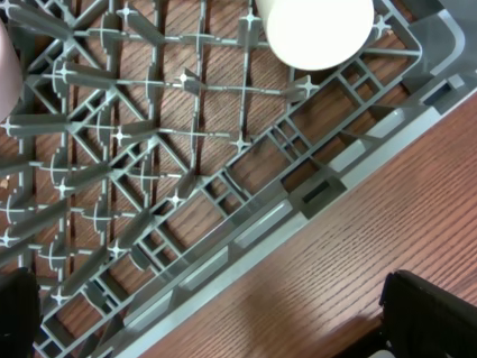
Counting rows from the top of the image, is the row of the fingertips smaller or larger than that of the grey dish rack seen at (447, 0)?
larger

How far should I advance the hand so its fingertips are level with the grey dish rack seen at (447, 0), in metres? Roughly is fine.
0.18 metres

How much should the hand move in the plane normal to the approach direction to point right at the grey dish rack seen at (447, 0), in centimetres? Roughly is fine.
right by 15 centimetres / up by 7 centimetres

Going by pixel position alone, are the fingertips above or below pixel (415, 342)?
above

